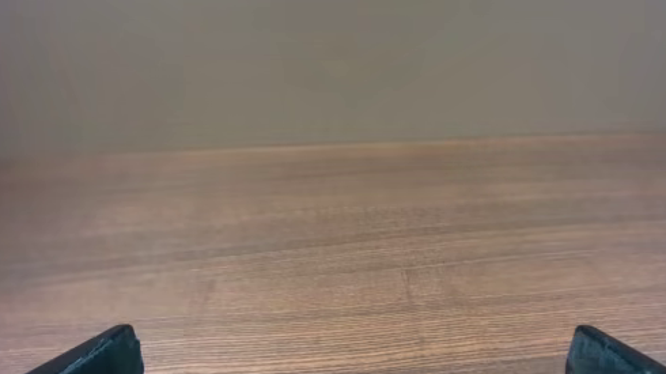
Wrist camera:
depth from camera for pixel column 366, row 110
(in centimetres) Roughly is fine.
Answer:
Depth: 60 centimetres.
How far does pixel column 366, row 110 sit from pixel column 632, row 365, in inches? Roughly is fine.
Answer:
roughly 21 inches
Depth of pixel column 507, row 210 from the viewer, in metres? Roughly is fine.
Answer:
About 0.46 metres.
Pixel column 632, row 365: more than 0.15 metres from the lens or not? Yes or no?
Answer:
No.
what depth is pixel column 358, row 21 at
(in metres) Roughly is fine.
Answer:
Roughly 0.53 metres.
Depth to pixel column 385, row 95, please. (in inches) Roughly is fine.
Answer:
About 23 inches from the camera.
